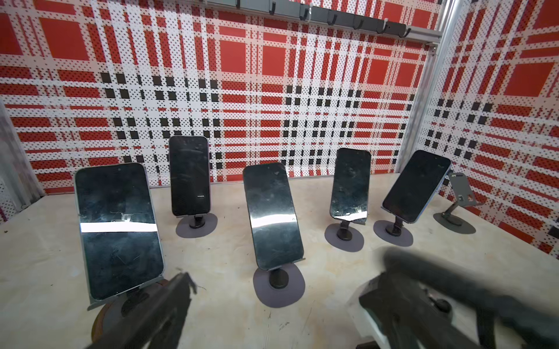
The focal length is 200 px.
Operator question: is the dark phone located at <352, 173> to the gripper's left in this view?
No.
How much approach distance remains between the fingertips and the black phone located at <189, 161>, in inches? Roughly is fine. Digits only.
11
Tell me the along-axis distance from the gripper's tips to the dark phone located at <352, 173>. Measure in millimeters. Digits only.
303
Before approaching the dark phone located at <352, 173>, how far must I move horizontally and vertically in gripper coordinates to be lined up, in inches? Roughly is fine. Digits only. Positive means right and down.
6, 4
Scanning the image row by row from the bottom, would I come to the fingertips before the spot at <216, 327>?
No.
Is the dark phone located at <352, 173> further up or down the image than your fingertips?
Up.
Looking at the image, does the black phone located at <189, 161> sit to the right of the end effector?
No.
